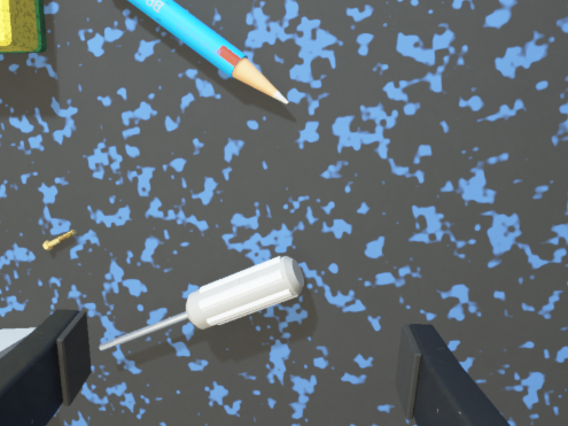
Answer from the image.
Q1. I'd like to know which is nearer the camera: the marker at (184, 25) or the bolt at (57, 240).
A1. The marker

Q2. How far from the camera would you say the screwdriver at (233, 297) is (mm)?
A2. 238 millimetres

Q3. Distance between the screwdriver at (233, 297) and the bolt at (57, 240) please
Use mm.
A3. 109 millimetres

